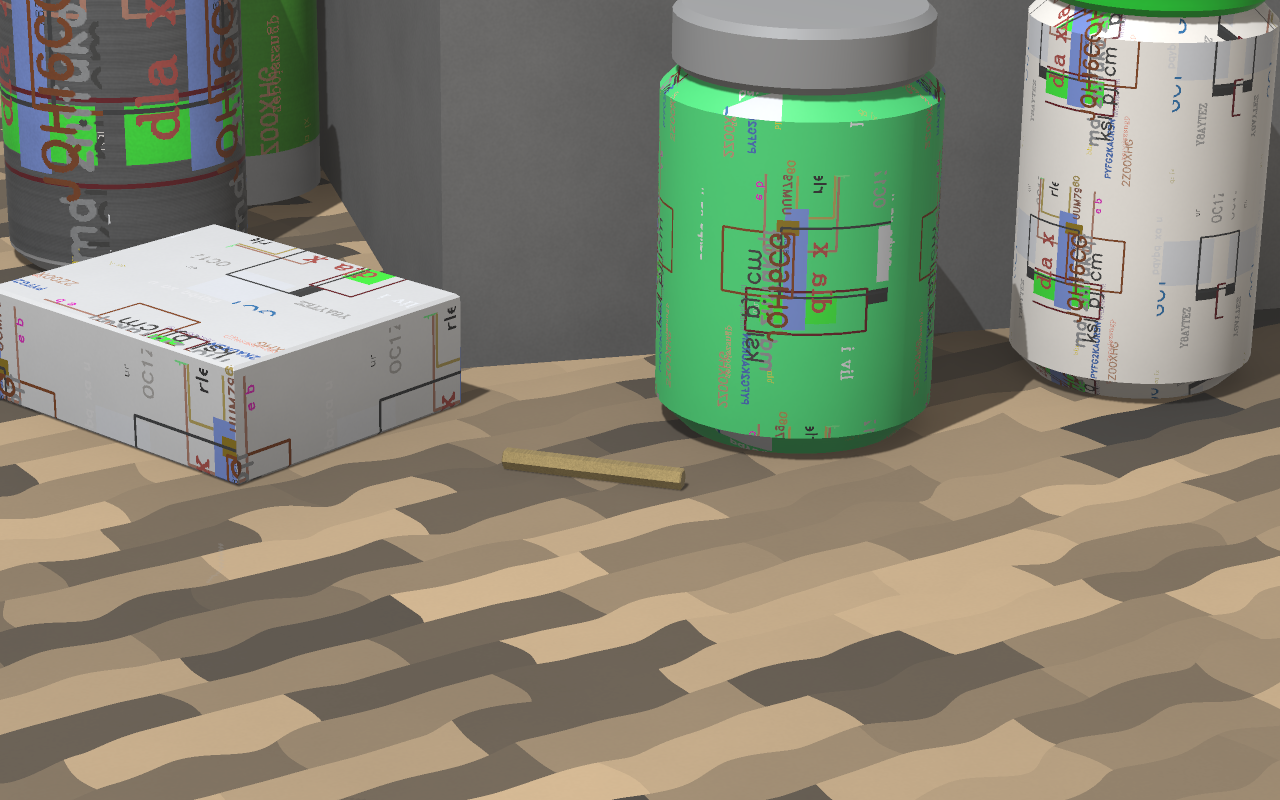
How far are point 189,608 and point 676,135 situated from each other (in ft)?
0.527

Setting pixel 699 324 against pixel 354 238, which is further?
pixel 354 238

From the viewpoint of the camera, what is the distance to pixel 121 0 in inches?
30.58

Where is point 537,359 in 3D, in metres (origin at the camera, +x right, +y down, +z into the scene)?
(-0.026, -0.010, 0.746)

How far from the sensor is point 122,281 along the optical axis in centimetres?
71.2

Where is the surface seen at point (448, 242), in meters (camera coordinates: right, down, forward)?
(-0.047, -0.039, 0.729)

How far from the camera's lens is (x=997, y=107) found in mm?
755

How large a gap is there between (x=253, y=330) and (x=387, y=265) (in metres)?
0.135

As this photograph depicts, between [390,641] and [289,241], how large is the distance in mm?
275

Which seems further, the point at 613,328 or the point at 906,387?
the point at 613,328

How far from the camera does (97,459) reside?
679mm

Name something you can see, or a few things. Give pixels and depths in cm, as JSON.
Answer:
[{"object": "jar", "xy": [798, 220], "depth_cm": 66.3}]

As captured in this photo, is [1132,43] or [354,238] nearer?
[1132,43]

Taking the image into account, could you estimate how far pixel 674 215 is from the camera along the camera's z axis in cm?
68.1

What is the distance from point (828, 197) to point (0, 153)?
1.182ft

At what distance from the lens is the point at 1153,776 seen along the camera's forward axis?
53.7 centimetres

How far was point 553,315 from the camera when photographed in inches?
29.25

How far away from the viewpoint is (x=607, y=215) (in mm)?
738
